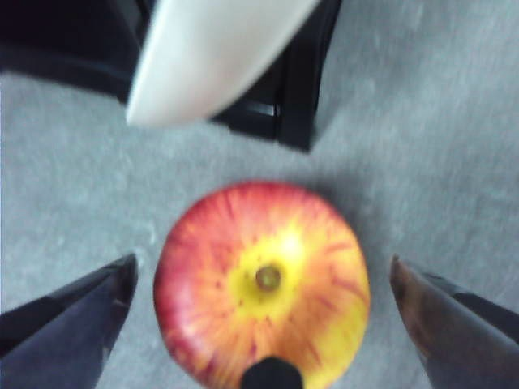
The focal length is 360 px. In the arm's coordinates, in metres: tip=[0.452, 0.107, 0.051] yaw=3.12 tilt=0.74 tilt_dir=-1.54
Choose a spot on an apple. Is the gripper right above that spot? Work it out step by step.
Apple: at (262, 284)
Spot straight below the gripper: (265, 263)
Gap right in the image ≈ -0.001 m
Gap up in the image ≈ -0.011 m
Image right, in the arm's axes = (cos(yaw), sin(yaw)) = (cos(3.12), sin(3.12)) = (-1.000, 0.022)
Image up, in the arm's axes = (-sin(yaw), cos(yaw)) = (-0.022, -1.000)
Move = gap right × image right + gap up × image up = -0.001 × (-1.000, 0.022) + (-0.011) × (-0.022, -1.000) = (0.001, 0.011) m
New position = tip + move = (0.452, 0.107) + (0.001, 0.011) = (0.453, 0.118) m
Distance to move = √(0.001² + 0.011²) = 0.011 m
Lined up (within 0.02 m)? 0.011 < 0.02, so yes
